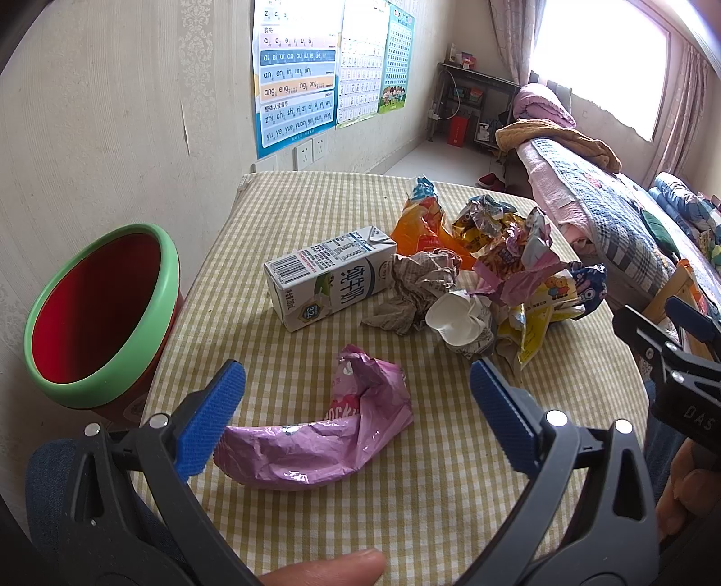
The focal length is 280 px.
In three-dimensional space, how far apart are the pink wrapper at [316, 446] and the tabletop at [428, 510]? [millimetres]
Roughly 96 millimetres.
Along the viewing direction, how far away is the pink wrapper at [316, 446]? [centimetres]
Roughly 13.1 centimetres.
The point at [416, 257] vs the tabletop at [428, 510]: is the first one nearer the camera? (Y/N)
N.
